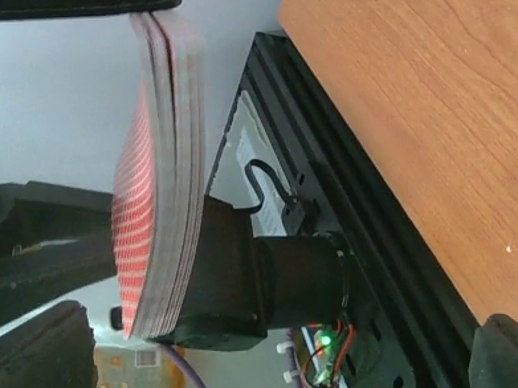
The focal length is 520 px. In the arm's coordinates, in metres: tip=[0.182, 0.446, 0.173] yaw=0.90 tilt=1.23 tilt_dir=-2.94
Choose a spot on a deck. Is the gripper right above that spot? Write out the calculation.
Deck: pixel (163, 182)
Going straight down, the gripper lands: right of the picture
Gap right in the picture ~ -0.004 m
Gap up in the picture ~ 0.028 m
Picture right, in the arm's axes = (cos(yaw), sin(yaw)) = (cos(0.90), sin(0.90)) = (0.622, 0.783)
Picture up, in the arm's axes = (-sin(yaw), cos(yaw)) = (-0.783, 0.622)
Move = gap right * picture right + gap up * picture up = -0.004 * (0.622, 0.783) + 0.028 * (-0.783, 0.622) = (-0.024, 0.014) m
New position = tip + move = (0.182, 0.446) + (-0.024, 0.014) = (0.158, 0.460) m
Distance to move = sqrt((-0.024)**2 + 0.014**2) = 0.028 m
Lined up (within 0.02 m)? 0.028 >= 0.02, so no
